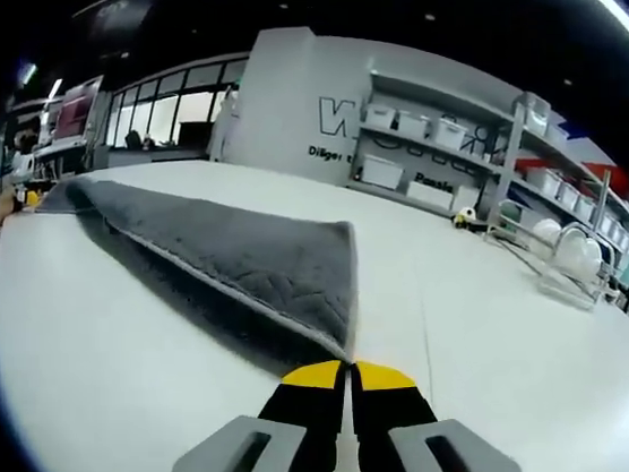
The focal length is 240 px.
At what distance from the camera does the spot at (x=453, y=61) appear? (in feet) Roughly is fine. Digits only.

6

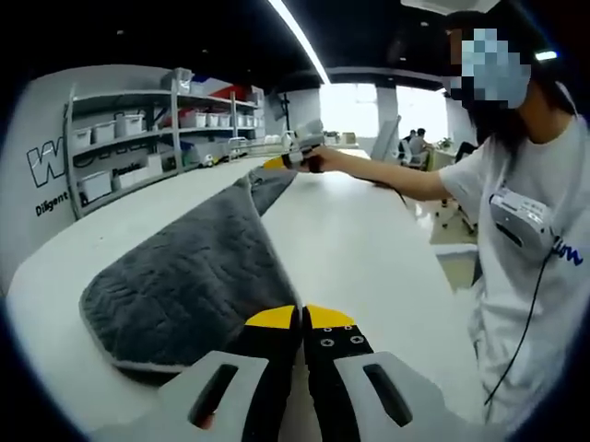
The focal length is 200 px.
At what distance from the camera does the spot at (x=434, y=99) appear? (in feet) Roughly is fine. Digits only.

13

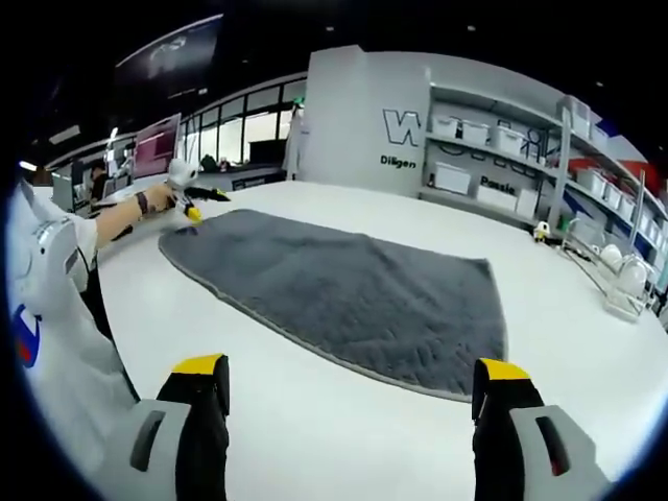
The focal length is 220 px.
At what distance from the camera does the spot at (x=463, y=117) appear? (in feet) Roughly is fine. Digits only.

6

